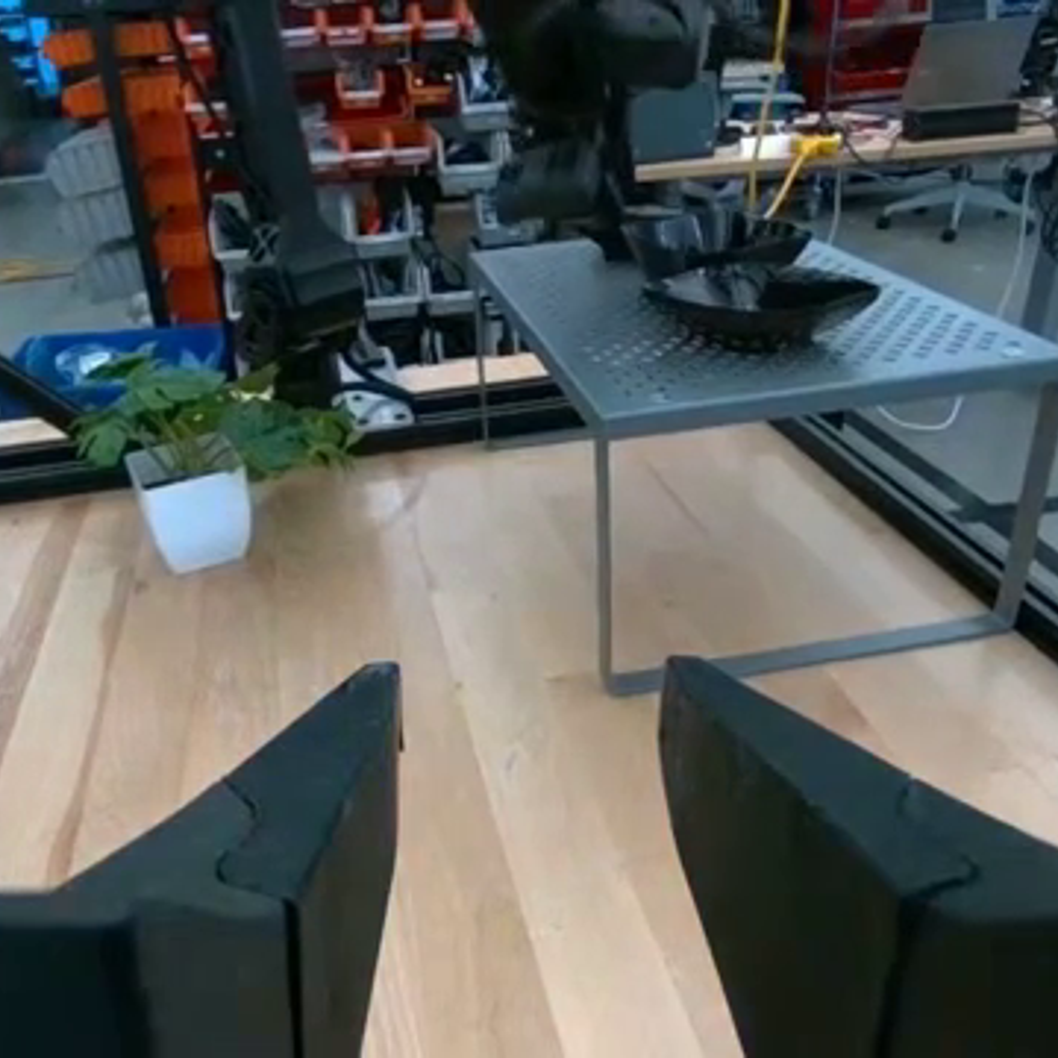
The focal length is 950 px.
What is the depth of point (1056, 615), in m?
0.491
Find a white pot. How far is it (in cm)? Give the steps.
Pixel: (195, 509)
Edges: (144, 519), (248, 485)
Size in the image = √((248 − 144)² + (519 − 485)²) = 109 px
Physical size ≈ 6.7 cm
Depth = focal length × physical size / size in the image = 950 × 6.7 / 109 = 58.4 cm
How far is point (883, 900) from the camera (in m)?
0.061
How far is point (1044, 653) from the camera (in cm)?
49.0
